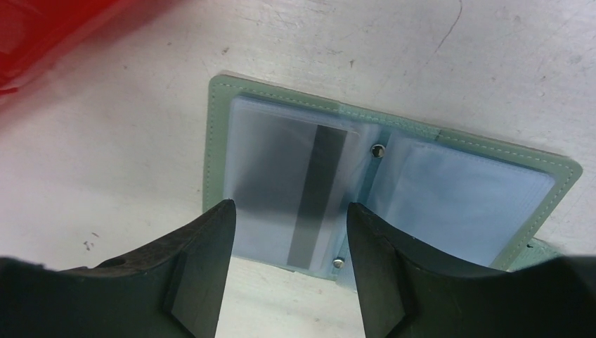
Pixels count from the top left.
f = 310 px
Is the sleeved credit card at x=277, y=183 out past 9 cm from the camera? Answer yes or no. Yes
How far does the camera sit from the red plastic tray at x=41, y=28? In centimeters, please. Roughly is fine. I'd estimate 10 cm.
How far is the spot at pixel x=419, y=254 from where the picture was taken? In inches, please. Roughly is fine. It's 3 in away.
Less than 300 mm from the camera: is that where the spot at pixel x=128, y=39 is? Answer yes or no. Yes
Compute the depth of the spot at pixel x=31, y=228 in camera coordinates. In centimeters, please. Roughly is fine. I'd say 22 cm.
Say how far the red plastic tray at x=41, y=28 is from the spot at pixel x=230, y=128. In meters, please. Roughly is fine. It comes to 0.08 m.
